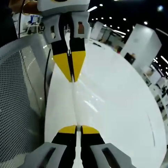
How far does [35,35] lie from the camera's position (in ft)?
0.516

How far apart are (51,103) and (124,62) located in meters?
1.096

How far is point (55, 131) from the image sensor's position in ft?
0.451

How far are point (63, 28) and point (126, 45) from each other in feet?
9.563

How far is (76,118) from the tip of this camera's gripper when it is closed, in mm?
68

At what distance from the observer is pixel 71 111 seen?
19.1 centimetres

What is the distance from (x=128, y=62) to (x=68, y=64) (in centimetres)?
141.4

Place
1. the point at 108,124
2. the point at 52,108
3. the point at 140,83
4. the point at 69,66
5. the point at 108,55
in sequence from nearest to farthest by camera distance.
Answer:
the point at 69,66 < the point at 52,108 < the point at 108,124 < the point at 140,83 < the point at 108,55

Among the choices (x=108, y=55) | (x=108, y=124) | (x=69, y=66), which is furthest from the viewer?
(x=108, y=55)

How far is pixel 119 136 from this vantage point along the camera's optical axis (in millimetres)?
182

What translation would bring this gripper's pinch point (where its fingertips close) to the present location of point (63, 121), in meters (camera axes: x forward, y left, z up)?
(0.040, 0.051, -0.029)

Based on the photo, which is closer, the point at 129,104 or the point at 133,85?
the point at 129,104

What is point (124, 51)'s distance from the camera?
2.242m

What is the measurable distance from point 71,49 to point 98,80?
0.259 meters

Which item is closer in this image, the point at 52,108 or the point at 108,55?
the point at 52,108

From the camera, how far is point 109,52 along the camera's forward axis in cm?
101.9

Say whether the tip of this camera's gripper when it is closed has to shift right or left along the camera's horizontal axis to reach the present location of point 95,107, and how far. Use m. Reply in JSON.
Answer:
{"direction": "right", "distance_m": 0.035}

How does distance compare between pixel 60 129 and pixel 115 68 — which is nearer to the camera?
pixel 60 129

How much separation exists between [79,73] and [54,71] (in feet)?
0.660

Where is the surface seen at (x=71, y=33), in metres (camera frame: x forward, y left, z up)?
(0.095, 0.017, 0.080)

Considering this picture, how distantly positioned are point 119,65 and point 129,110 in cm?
54.4

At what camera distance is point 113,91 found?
1.091 feet

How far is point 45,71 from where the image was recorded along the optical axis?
9.21 inches

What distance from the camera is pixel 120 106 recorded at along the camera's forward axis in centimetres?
27.9

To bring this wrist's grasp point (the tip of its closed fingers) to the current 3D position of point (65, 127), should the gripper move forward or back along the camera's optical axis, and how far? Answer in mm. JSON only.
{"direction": "back", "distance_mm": 36}

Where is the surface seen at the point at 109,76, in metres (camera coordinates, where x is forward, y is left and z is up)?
(0.420, -0.148, 0.048)

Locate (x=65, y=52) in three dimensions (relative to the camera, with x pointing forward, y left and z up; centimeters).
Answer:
(10.3, 2.7, 4.8)
